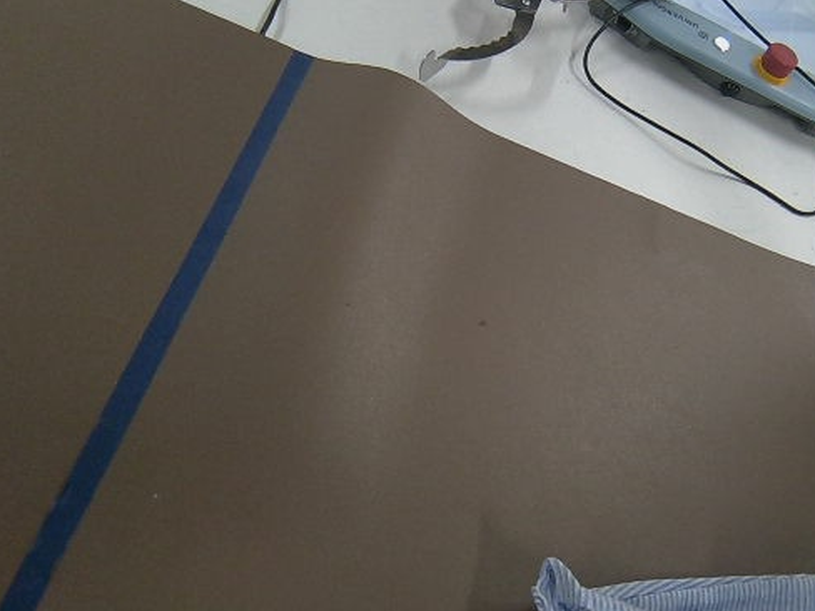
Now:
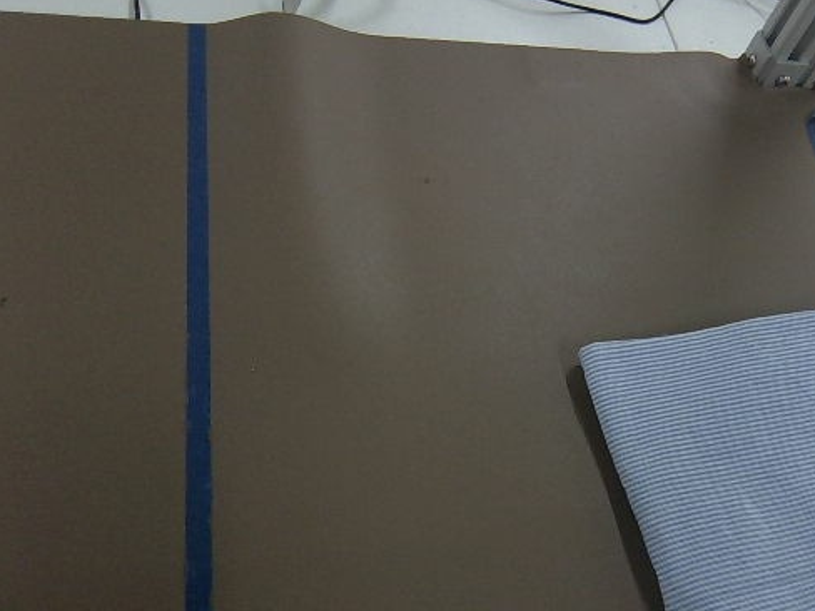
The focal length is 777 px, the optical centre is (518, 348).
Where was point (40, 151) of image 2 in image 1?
[50, 132]
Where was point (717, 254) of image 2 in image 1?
[798, 541]
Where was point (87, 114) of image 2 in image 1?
[127, 109]
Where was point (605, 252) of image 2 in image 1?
[661, 490]
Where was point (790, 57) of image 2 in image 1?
out of view
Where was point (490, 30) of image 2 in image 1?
[631, 165]
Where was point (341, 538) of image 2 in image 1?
out of view
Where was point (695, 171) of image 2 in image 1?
[806, 422]
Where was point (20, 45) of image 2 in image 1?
[96, 9]
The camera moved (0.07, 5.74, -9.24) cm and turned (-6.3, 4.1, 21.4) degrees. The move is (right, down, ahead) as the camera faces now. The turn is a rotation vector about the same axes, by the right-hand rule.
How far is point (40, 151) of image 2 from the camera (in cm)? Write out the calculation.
Same point in image 1: (50, 132)
Lens distortion: small
With the camera's turn undone = (50, 132) rotated by (6.3, -4.1, -21.4) degrees = (-109, 239)
Disparity in x = -109 - 40 = -149 px
Pixels from centre = -109 - 518 = -627 px
Depth = (focal length * move right - pixels from centre * move ahead) / disparity = (777 * 0.07 - (-627) * (-9.24)) / (-149) = (54.39 - 5793.48) / (-149) = -5739.09 / (-149) = 38.5 cm
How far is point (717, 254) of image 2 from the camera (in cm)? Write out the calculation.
Same point in image 1: (798, 541)
Lens distortion: small
With the camera's turn undone = (798, 541) rotated by (6.3, -4.1, -21.4) degrees = (768, 351)
Disparity in y = 351 - 254 = 97 px
Pixels from centre = 351 - 348 = 3 px
Depth = (focal length * move down - pixels from centre * move ahead) / disparity = (777 * 5.74 - 3 * (-9.24)) / 97 = (4459.98 - (-27.72)) / 97 = 4487.7 / 97 = 46.3 cm
